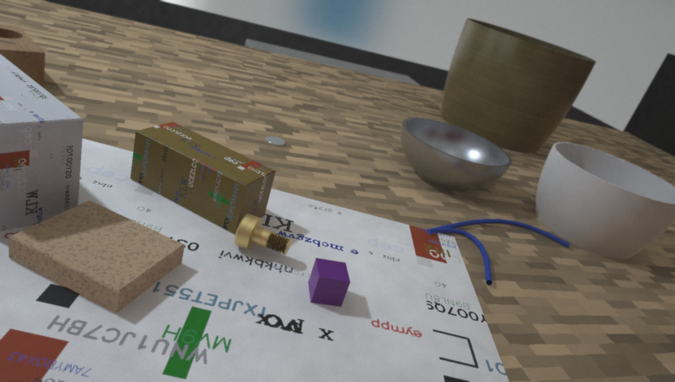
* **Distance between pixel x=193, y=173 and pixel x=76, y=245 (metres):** 0.10 meters
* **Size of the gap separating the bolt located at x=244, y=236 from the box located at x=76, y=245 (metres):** 0.04 meters
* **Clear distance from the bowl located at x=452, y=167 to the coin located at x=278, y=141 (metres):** 0.13 meters
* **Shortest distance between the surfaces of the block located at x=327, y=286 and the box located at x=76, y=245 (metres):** 0.08 meters
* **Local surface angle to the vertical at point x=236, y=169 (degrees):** 90 deg
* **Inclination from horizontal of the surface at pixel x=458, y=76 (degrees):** 85 deg
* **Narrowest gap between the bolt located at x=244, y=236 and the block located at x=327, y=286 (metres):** 0.02 meters
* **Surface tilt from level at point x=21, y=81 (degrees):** 0 deg
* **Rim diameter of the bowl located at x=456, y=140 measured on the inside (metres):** 0.12 meters
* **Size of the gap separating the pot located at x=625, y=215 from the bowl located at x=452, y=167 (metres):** 0.04 meters
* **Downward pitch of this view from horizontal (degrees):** 25 deg
